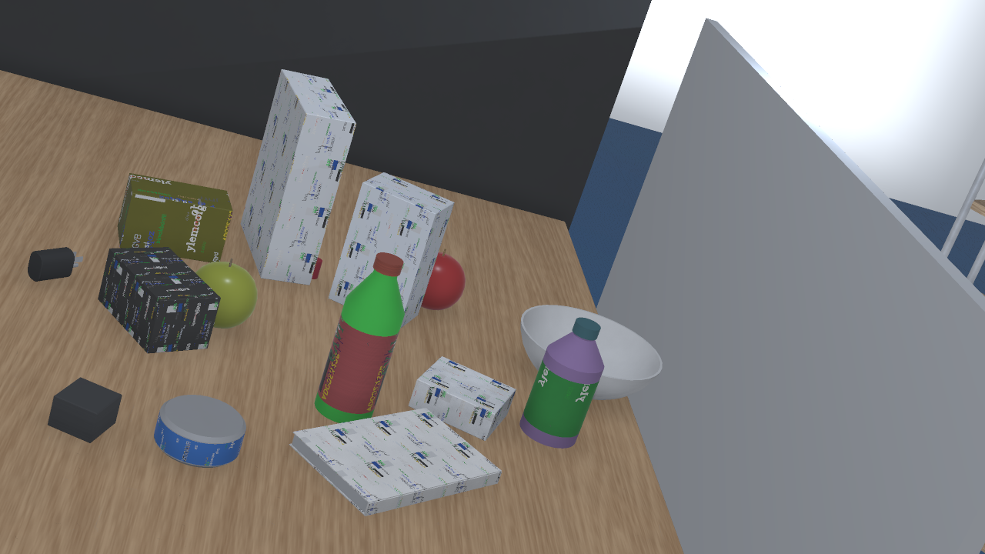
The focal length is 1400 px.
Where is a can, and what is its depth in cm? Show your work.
Location: (199, 431)
Opposite edges: (158, 419), (241, 443)
Span in pixels = sqrt((241 - 158)^2 + (443 - 419)^2) = 86 px
Real span: about 8.3 cm
Depth = focal length * real span / span in pixels = 1400 * 8.3 / 86 = 135.1 cm
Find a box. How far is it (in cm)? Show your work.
Location: (175, 218)
Opposite edges: (121, 209), (228, 228)
Span in pixels = sqrt((228 - 121)^2 + (228 - 209)^2) = 109 px
Real span: about 13.2 cm
Depth = focal length * real span / span in pixels = 1400 * 13.2 / 109 = 169.5 cm
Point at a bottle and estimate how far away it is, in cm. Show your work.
Location: (362, 345)
Opposite edges: (338, 422), (391, 254)
Span in pixels = sqrt((391 - 338)^2 + (422 - 254)^2) = 176 px
Real span: about 19.4 cm
Depth = focal length * real span / span in pixels = 1400 * 19.4 / 176 = 154.3 cm
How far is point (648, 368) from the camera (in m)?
1.794
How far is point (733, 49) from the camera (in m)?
2.080
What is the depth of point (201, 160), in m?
2.086
